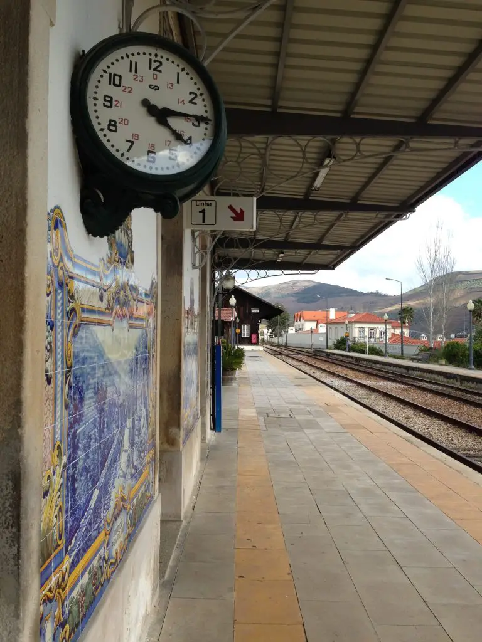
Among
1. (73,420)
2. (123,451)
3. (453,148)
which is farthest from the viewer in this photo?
(453,148)

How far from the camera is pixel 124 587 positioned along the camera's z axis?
8.98 ft

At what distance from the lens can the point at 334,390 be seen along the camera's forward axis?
19.4 meters

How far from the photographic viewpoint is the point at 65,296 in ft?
6.14

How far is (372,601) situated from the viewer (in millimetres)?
3701

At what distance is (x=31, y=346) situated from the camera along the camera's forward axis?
1.53m

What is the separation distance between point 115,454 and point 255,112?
173 inches

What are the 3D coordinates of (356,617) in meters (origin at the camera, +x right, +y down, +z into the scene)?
(0.74, 1.91, 3.48)

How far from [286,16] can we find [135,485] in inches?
143

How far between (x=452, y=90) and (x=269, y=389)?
49.0 ft

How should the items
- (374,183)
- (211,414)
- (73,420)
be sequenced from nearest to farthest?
(73,420), (374,183), (211,414)

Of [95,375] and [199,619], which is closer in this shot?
[95,375]

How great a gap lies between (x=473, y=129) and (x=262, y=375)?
65.8ft

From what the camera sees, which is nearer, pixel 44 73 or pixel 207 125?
pixel 44 73

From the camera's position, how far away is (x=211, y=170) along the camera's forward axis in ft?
7.41

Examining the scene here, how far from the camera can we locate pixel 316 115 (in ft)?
19.3

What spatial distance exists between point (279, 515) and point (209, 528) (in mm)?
805

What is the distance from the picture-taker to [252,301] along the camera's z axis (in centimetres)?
4953

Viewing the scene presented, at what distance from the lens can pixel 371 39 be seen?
4.56 metres

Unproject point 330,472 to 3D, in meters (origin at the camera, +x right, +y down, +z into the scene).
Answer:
(1.21, 2.06, 7.35)

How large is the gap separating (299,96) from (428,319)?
59.5 meters

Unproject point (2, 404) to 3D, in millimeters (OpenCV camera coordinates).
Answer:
(-655, 228, 1485)

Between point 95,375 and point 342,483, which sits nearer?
point 95,375
